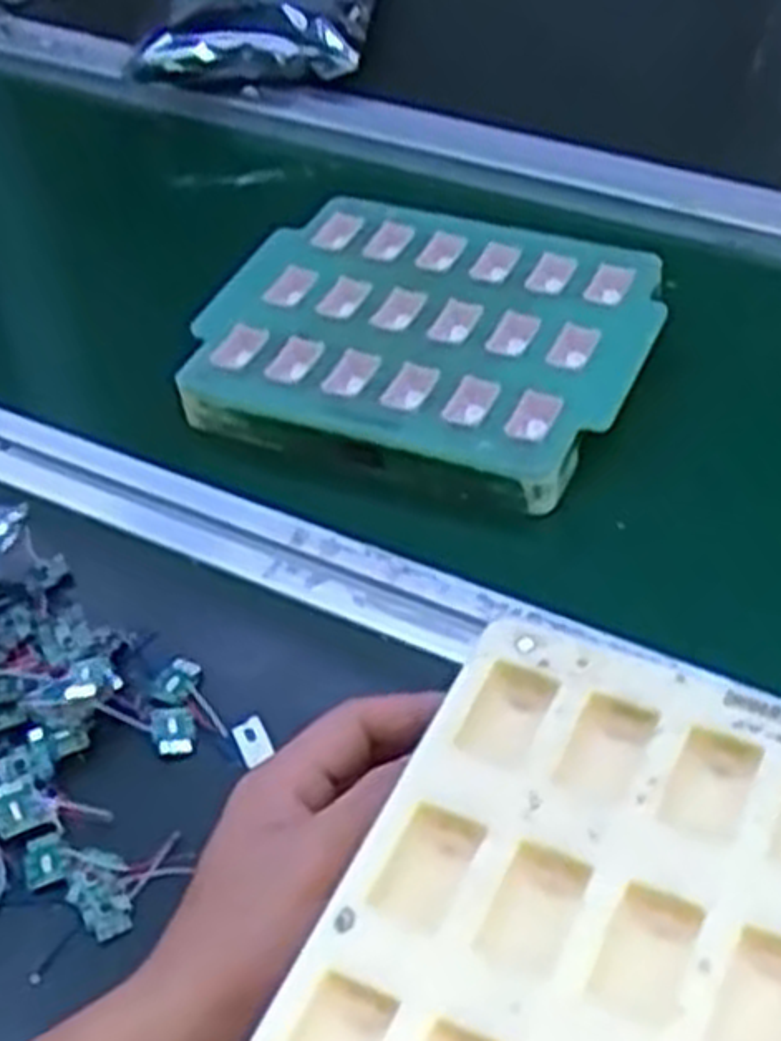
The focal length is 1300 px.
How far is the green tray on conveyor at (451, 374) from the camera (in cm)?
67.0
